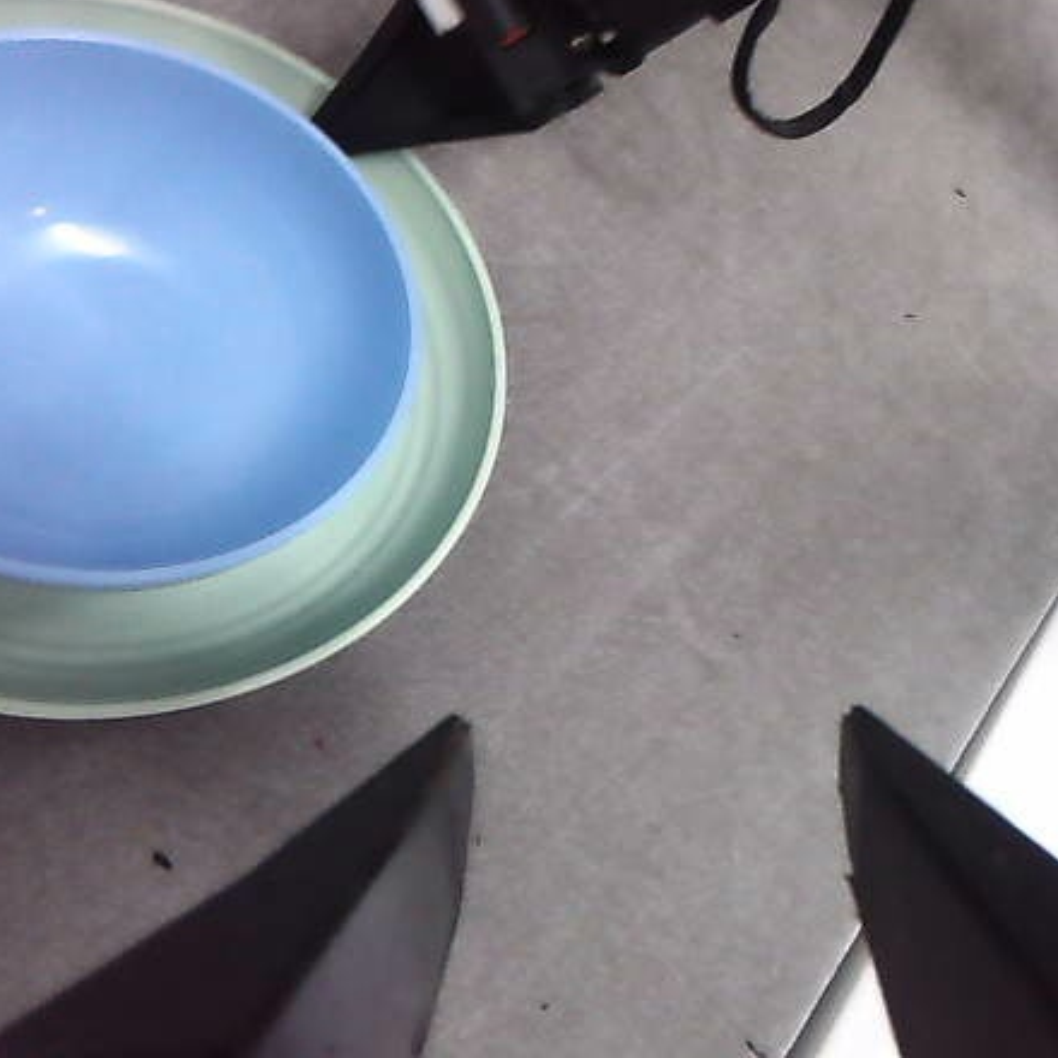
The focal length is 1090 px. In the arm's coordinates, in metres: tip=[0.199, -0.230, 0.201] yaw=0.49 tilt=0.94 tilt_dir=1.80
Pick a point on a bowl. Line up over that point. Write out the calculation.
Bowl: at (116, 301)
Spot straight below the gripper: (424, 956)
Gap right in the picture ~ -0.101 m
Gap up in the picture ~ 0.149 m
Picture right, in the arm's axes = (cos(yaw), sin(yaw)) = (cos(0.49), sin(0.49)) = (0.882, 0.471)
Picture up, in the arm's axes = (-sin(yaw), cos(yaw)) = (-0.471, 0.882)
Move = gap right * picture right + gap up * picture up = -0.101 * (0.882, 0.471) + 0.149 * (-0.471, 0.882) = (-0.159, 0.084) m
New position = tip + move = (0.199, -0.230) + (-0.159, 0.084) = (0.040, -0.146) m
Length of the move = sqrt((-0.159)**2 + 0.084**2) = 0.180 m
Lined up before the move (within 0.02 m)? 0.180 >= 0.02, so no
